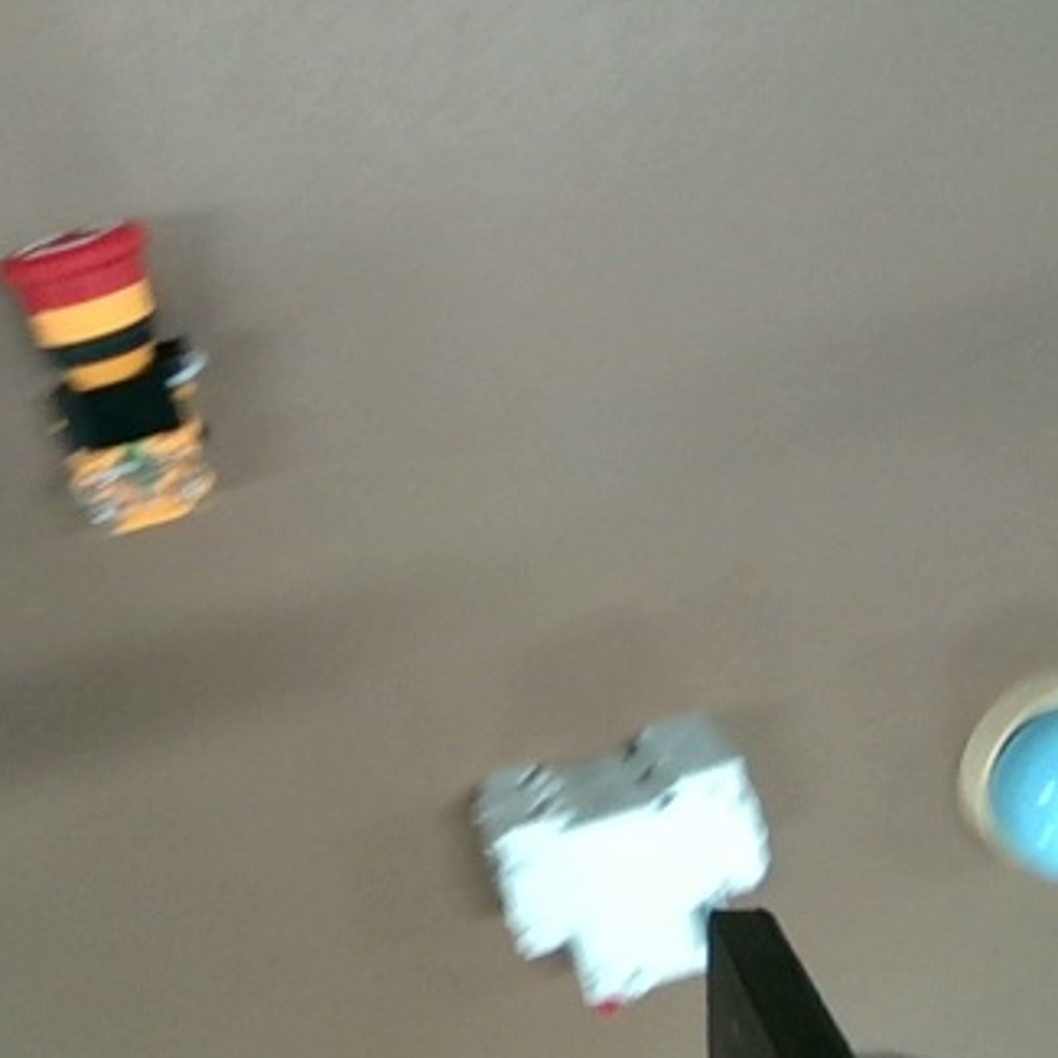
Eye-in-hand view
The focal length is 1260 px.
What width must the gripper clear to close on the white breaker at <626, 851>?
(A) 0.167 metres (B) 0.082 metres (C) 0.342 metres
(B)
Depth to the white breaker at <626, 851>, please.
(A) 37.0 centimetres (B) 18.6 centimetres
(A)
